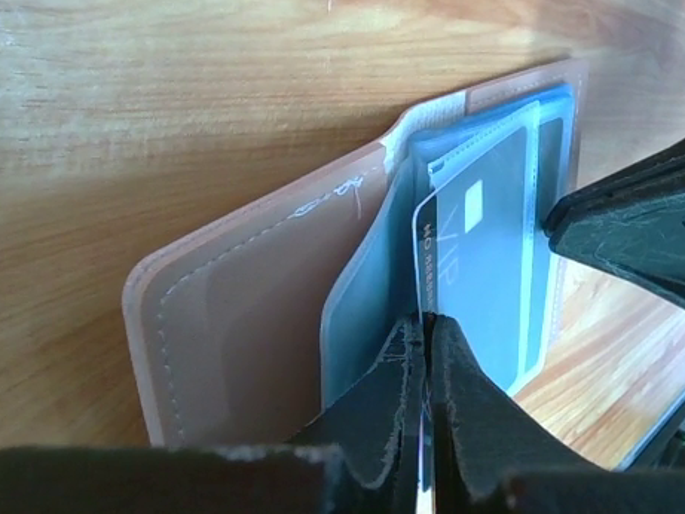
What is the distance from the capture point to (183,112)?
10.5cm

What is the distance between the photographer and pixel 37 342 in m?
0.100

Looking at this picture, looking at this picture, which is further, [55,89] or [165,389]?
[165,389]

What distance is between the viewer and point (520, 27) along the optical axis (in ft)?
0.543

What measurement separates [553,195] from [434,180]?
6.6cm

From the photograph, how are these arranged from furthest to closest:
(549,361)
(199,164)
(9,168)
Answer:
(549,361) > (199,164) > (9,168)

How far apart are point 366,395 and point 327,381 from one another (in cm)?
3.2

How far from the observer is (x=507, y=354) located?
19.1cm

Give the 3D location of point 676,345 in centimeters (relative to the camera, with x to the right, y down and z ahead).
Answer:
(24.0, 6.4, 43.4)

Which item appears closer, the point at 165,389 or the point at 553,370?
the point at 165,389

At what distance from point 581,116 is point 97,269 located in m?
0.164

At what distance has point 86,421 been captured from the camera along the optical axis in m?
0.110

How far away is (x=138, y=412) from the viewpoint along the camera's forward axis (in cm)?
11.7

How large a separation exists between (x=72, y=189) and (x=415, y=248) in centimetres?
6.8

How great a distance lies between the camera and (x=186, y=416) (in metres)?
0.118

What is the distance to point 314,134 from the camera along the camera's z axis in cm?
12.6

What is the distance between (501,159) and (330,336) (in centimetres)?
6.5

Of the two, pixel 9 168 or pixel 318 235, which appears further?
pixel 318 235

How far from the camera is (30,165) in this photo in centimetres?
9.1

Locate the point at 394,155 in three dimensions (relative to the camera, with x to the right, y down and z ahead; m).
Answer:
(0.011, -0.022, 0.137)

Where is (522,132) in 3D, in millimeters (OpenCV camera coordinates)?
(47, -32, 163)

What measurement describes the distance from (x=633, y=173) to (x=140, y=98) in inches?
5.16

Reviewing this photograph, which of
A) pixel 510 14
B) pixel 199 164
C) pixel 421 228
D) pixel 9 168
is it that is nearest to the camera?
pixel 9 168
